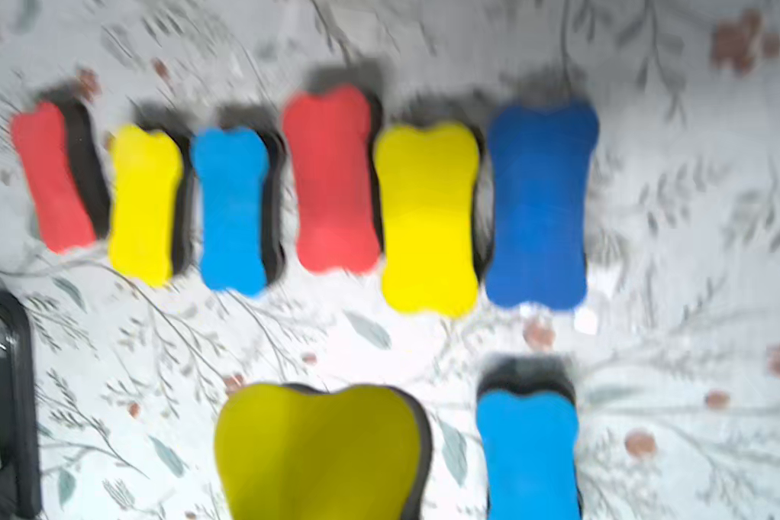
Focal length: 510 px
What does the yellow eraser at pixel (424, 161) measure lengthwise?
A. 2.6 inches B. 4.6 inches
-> A.
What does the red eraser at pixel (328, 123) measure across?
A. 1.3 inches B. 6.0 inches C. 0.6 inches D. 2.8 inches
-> A.
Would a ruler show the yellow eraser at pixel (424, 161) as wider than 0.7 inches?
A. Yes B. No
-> A.
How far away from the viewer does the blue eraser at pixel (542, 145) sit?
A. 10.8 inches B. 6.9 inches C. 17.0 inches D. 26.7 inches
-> B.
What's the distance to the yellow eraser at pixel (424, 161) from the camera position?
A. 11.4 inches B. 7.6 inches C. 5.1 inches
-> B.
